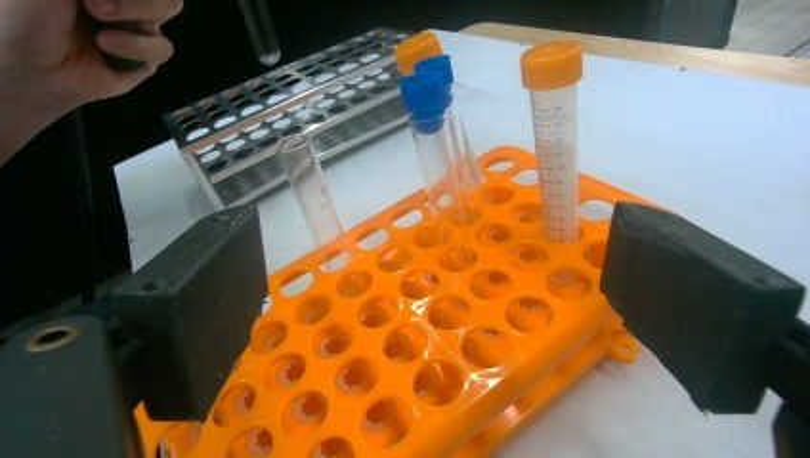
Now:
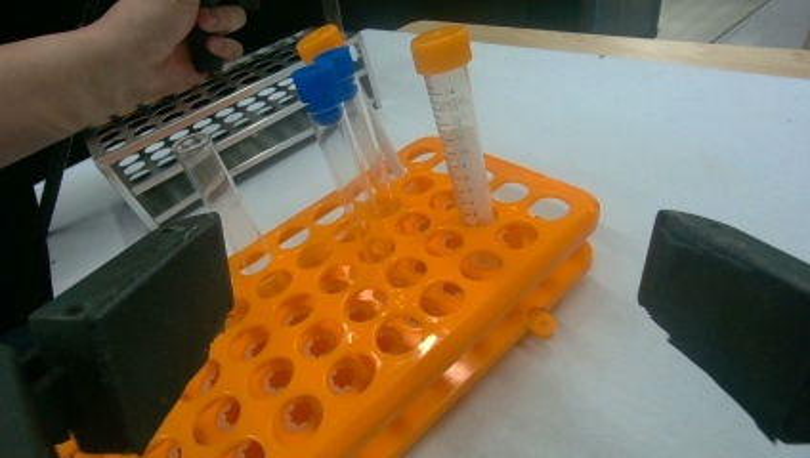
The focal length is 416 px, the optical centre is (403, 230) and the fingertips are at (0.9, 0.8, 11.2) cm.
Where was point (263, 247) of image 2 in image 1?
[343, 245]
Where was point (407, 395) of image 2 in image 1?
[492, 413]
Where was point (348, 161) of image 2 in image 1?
[440, 169]
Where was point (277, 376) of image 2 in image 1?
[352, 374]
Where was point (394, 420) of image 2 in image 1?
[476, 435]
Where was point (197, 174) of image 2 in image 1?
[294, 174]
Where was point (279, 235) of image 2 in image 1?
[358, 234]
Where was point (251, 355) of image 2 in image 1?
[332, 352]
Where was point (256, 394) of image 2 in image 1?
[343, 392]
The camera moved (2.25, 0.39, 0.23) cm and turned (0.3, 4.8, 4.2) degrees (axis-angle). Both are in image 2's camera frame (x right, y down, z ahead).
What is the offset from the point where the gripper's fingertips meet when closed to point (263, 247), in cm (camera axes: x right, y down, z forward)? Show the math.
Same point in image 1: (343, 245)
Lens distortion: small
Without the rotation = (343, 245) rotated by (-0.3, -4.8, -4.2) degrees = (308, 253)
Disparity in x = 308 - 263 = 45 px
Pixels from centre = 308 - 403 = -95 px
Depth = (focal length × move right - pixels from centre × move ahead) / disparity = (416 × 2.25 - (-95) × 0.23) / 45 = (936 - (-21.85)) / 45 = 957.85 / 45 = 21.3 cm
Right of the camera = (x - centre x) × depth / focal length = (263 - 403) × 21.3 / 416 = -7.2 cm
Down from the camera = (y - centre y) × depth / focal length = (247 - 230) × 21.3 / 416 = 0.9 cm
Offset = (right, down, depth) - fingertips = (-7.2, 0.9, 21.3) - (0.9, 0.8, 11.2) = (-8.1, 0.1, 10.1) cm
Is that point where the fingertips would close? no
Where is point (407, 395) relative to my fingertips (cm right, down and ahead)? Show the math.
Same point in image 1: (492, 413)
Lens distortion: small
Without the rotation = (492, 413) rotated by (-0.3, -4.8, -4.2) degrees = (469, 407)
Disparity in x = 469 - 407 = 62 px
Pixels from centre = 469 - 403 = 66 px
Depth = (focal length × move right - pixels from centre × move ahead) / disparity = (416 × 2.25 - 66 × 0.23) / 62 = (936 - 15.18) / 62 = 920.82 / 62 = 14.9 cm
Right of the camera = (x - centre x) × depth / focal length = (407 - 403) × 14.9 / 416 = 0.1 cm
Down from the camera = (y - centre y) × depth / focal length = (395 - 230) × 14.9 / 416 = 5.9 cm
Offset = (right, down, depth) - fingertips = (0.1, 5.9, 14.9) - (0.9, 0.8, 11.2) = (-0.8, 5.1, 3.7) cm
Is that point where the fingertips would close? no
